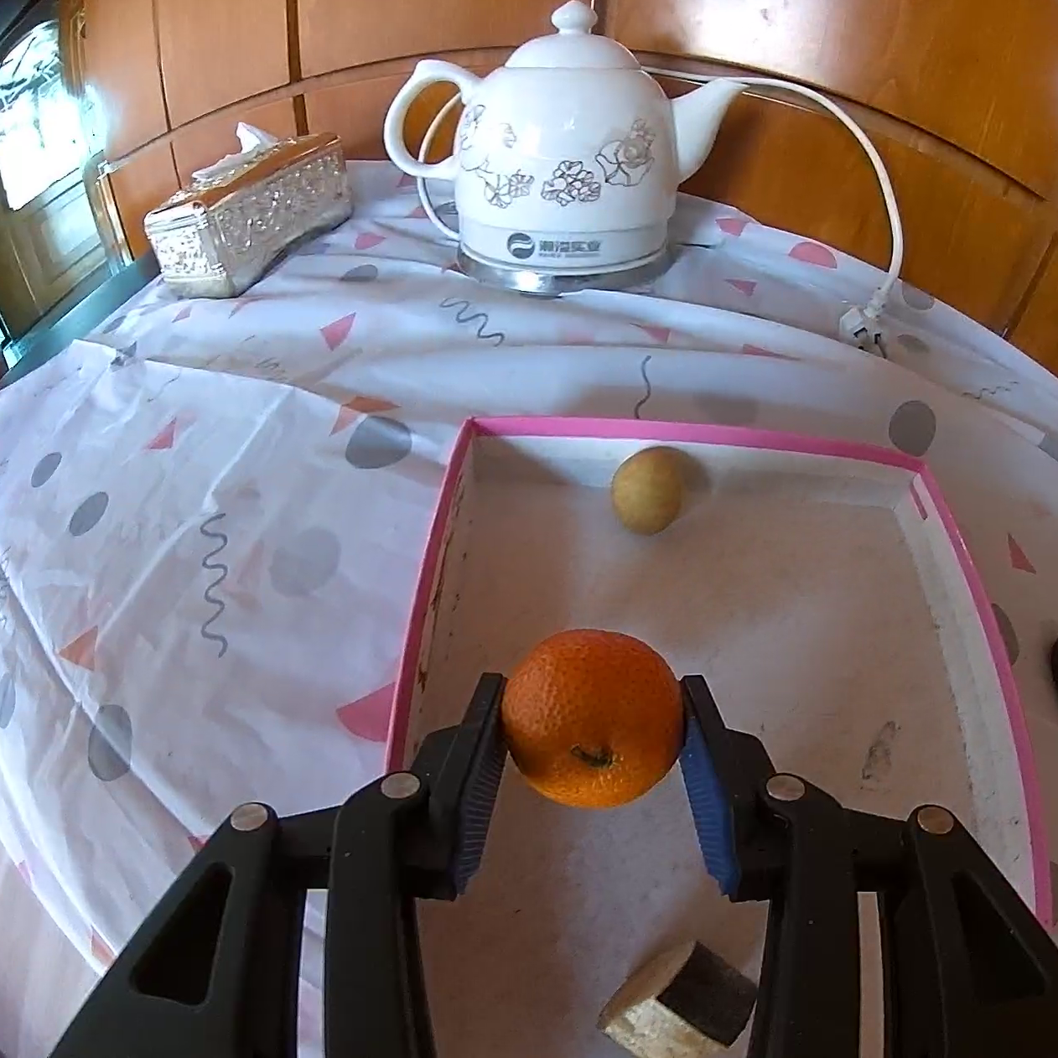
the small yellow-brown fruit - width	2.7 centimetres.
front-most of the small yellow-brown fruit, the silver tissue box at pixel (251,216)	The small yellow-brown fruit.
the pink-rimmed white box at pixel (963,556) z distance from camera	15.8 centimetres.
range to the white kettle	22.0 centimetres.
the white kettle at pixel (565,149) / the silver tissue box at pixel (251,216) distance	27.0 centimetres.
